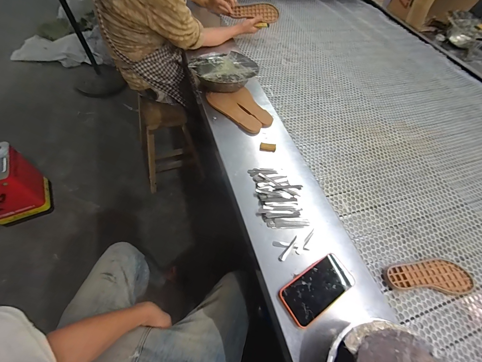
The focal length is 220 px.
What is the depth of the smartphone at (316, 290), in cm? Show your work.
Opposite edges: (288, 312), (343, 266)
Real size across the view ≈ 15.3 cm
Apparent size = √((343 - 288)² + (312 - 266)²) = 72 px
Depth = focal length × real size / apparent size = 220 × 15.3 / 72 = 46.8 cm
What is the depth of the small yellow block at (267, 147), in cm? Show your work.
Opposite edges: (259, 146), (276, 148)
Real size across the view ≈ 5.0 cm
Apparent size = √((276 - 259)² + (148 - 146)²) = 17 px
Depth = focal length × real size / apparent size = 220 × 5.0 / 17 = 64.7 cm
